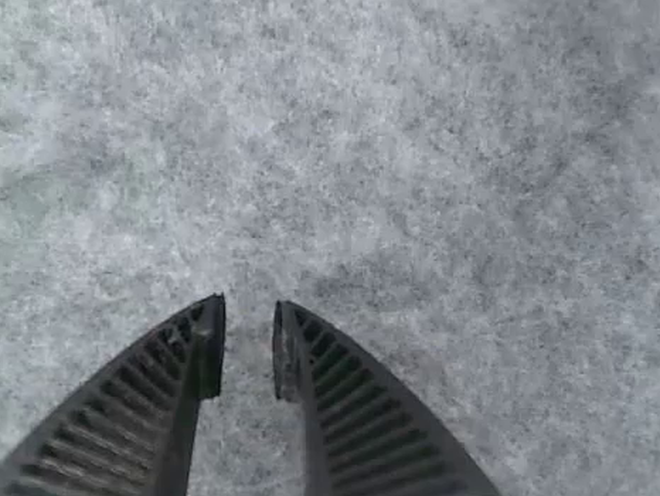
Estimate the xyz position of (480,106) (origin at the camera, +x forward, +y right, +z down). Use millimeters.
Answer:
(182, 43, -40)

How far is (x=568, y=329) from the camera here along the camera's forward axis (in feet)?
0.599

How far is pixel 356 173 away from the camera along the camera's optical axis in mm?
175

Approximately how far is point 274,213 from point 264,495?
0.241 feet

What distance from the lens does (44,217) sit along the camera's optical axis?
0.164 metres

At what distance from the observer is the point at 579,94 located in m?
0.187

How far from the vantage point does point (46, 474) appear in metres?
0.085

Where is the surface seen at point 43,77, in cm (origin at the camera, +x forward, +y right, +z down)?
(16.4, -7.6, -4.5)

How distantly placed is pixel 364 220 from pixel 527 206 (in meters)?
0.047

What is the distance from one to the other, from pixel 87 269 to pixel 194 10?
0.247ft

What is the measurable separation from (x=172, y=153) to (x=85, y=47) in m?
0.037

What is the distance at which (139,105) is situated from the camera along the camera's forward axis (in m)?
0.167

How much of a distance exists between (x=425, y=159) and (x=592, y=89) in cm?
5.4

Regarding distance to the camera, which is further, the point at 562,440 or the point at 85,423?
the point at 562,440

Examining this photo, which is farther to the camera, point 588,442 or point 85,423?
point 588,442

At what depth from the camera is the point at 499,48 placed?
18.4cm

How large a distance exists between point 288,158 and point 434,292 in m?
0.054

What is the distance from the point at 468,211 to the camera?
0.180 metres

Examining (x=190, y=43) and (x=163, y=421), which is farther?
(x=190, y=43)

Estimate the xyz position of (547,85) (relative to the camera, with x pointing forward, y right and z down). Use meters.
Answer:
(0.185, 0.062, -0.047)

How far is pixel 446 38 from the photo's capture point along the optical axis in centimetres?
18.1
